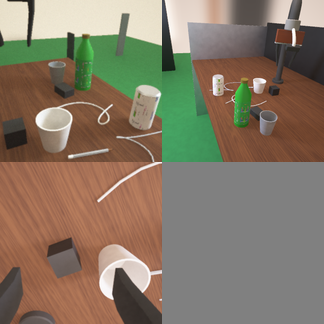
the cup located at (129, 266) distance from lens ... 14.4 inches
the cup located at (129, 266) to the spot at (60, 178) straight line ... 8.5 inches
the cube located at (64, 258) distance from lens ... 12.4 inches
